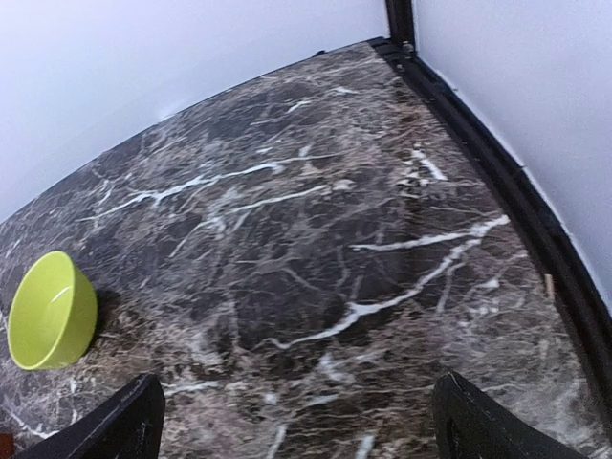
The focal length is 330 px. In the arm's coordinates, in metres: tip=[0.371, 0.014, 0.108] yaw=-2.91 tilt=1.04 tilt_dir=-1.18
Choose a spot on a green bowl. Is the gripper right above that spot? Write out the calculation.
Green bowl: at (54, 310)
Spot straight below the gripper: (344, 406)
Error right in the picture ≈ -0.283 m
Error up in the picture ≈ 0.069 m
Picture right, in the arm's axes = (cos(yaw), sin(yaw)) = (cos(-2.91), sin(-2.91)) = (-0.973, -0.230)
Picture up, in the arm's axes = (-sin(yaw), cos(yaw)) = (0.230, -0.973)
Move = error right * picture right + error up * picture up = -0.283 * (-0.973, -0.230) + 0.069 * (0.230, -0.973) = (0.291, -0.002) m
Target = tip + move = (0.371, 0.014) + (0.291, -0.002) = (0.662, 0.012) m
Distance to move = sqrt(0.291^2 + (-0.002)^2) = 0.291 m
Lined up (within 0.02 m)? 0.291 >= 0.02, so no
